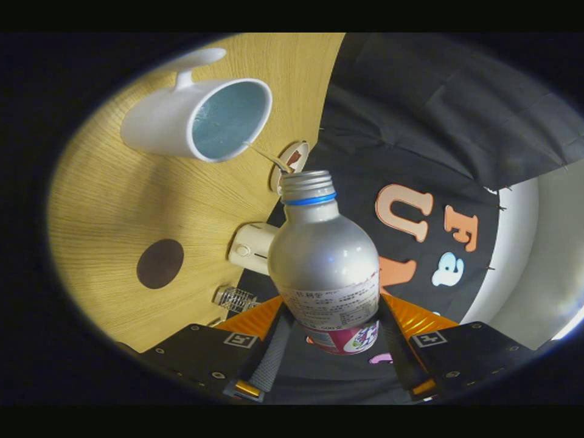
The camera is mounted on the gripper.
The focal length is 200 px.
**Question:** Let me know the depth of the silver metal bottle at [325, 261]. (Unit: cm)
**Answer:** 8.9 cm.

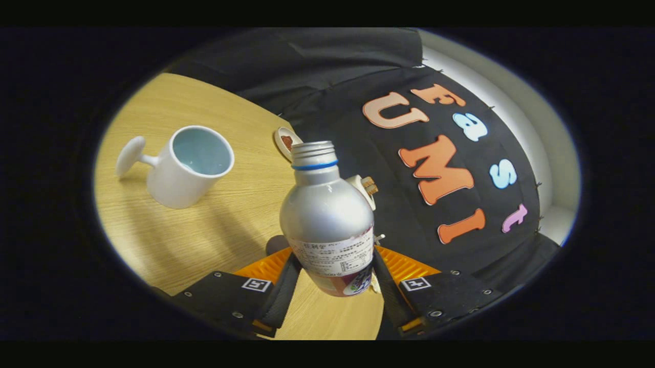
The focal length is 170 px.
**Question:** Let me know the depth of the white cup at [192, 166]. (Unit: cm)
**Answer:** 16.1 cm.

